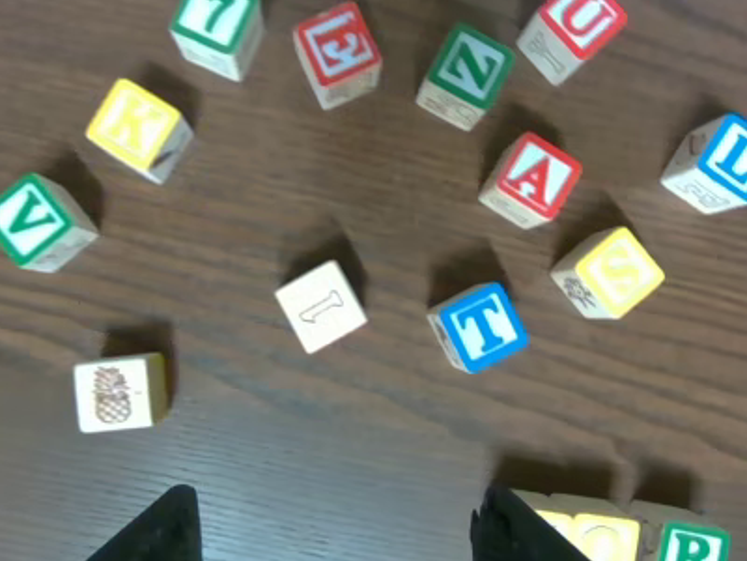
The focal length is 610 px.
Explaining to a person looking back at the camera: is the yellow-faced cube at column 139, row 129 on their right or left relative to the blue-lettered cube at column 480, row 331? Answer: right
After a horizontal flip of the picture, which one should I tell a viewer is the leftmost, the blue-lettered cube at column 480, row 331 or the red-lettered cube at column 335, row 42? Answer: the blue-lettered cube
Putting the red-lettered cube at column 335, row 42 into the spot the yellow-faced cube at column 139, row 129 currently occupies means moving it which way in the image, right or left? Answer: left
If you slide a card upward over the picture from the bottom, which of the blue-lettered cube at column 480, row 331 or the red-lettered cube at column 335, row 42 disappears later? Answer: the red-lettered cube
